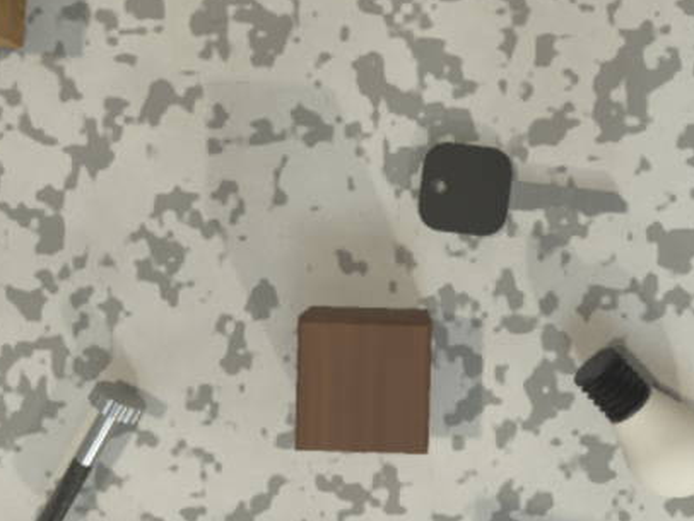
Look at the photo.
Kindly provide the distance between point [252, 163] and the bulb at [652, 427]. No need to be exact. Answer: ~5 in
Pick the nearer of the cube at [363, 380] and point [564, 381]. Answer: the cube at [363, 380]
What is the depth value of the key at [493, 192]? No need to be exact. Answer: ~8 in
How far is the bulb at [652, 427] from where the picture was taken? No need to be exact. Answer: ~7 in
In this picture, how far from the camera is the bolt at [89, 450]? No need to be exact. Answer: ~8 in
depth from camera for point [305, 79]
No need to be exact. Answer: ~8 in
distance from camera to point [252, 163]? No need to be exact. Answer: ~8 in
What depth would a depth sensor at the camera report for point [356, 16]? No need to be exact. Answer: ~8 in
